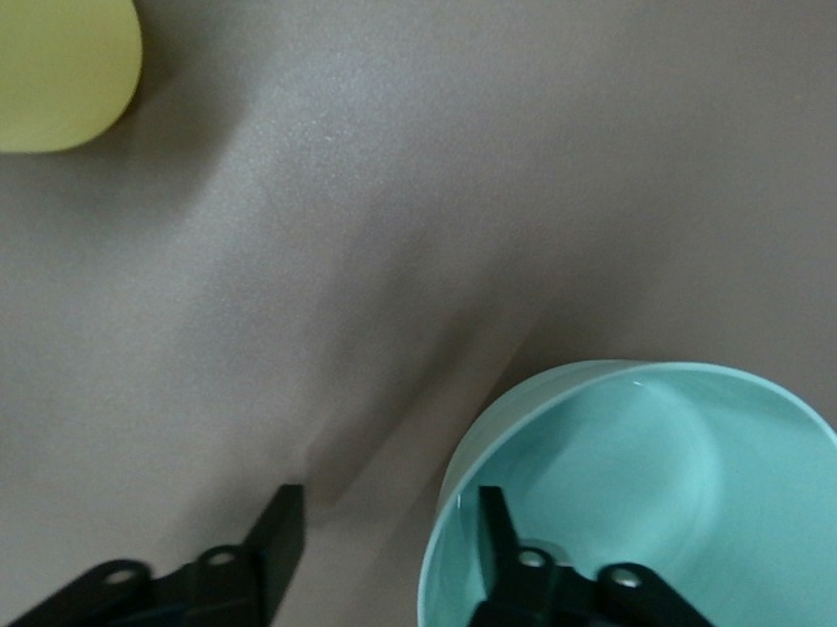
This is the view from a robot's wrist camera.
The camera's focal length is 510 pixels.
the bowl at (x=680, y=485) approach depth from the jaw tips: 0.8 cm.
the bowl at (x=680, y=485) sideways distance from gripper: Right by 9.8 cm.
